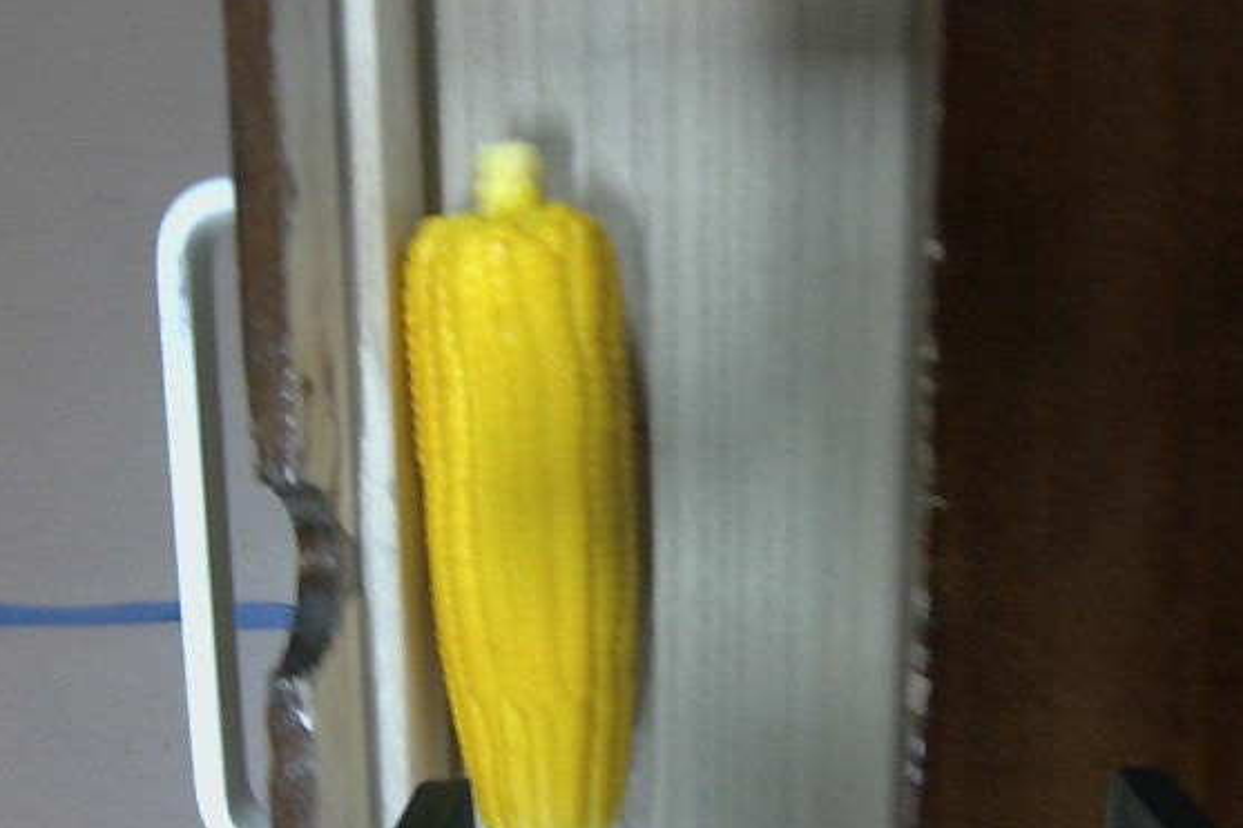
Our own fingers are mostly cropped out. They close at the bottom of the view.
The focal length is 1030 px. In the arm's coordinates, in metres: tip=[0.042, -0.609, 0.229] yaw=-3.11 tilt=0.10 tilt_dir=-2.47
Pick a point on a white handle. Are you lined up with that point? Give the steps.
White handle: at (197, 219)
Spot straight below the gripper: (718, 614)
Offset right in the picture ≈ -0.119 m
Offset up in the picture ≈ 0.103 m
Picture right, in the arm's axes = (cos(yaw), sin(yaw)) = (cos(-3.11), sin(-3.11)) = (-1.000, -0.032)
Picture up, in the arm's axes = (-sin(yaw), cos(yaw)) = (0.032, -1.000)
Move = offset right × picture right + offset up × picture up = -0.119 × (-1.000, -0.032) + 0.103 × (0.032, -1.000) = (0.122, -0.099) m
Target = tip + move = (0.042, -0.609) + (0.122, -0.099) = (0.164, -0.708) m
Length of the move = √(0.122² + (-0.099)²) = 0.157 m
Lined up (within 0.02 m)? 0.157 ≥ 0.02, so no
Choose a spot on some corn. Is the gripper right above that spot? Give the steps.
Corn: at (514, 322)
Spot straight below the gripper: (718, 614)
Offset right in the picture ≈ -0.048 m
Offset up in the picture ≈ 0.078 m
Picture right, in the arm's axes = (cos(yaw), sin(yaw)) = (cos(-3.11), sin(-3.11)) = (-1.000, -0.032)
Picture up, in the arm's axes = (-sin(yaw), cos(yaw)) = (0.032, -1.000)
Move = offset right × picture right + offset up × picture up = -0.048 × (-1.000, -0.032) + 0.078 × (0.032, -1.000) = (0.050, -0.076) m
Target = tip + move = (0.042, -0.609) + (0.050, -0.076) = (0.092, -0.685) m
Length of the move = √(0.050² + (-0.076)²) = 0.091 m
Lined up (within 0.02 m)? 0.091 ≥ 0.02, so no
